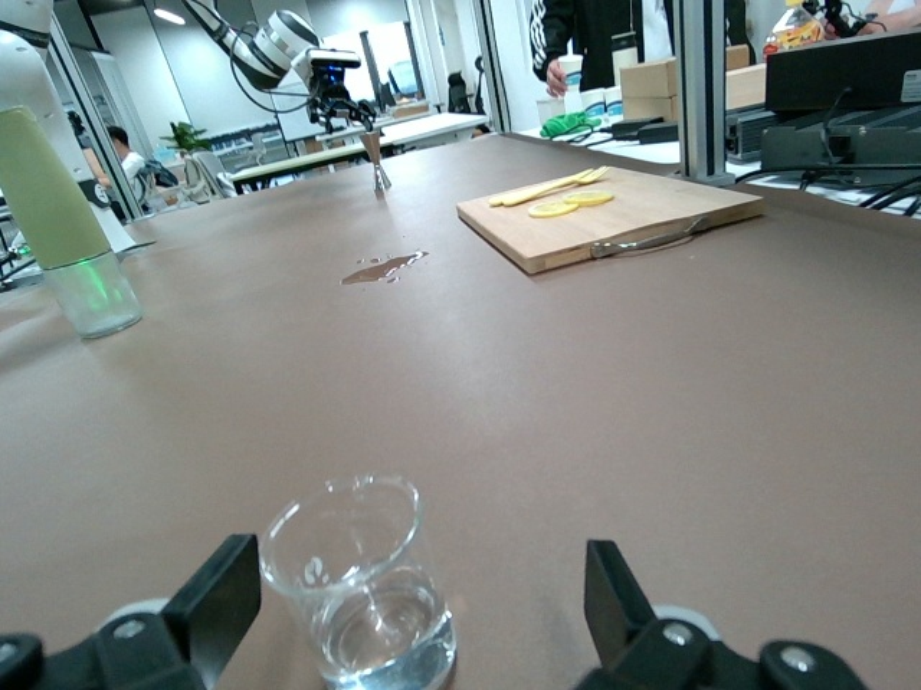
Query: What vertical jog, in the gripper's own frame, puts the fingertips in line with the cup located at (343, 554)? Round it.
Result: down by 3 cm
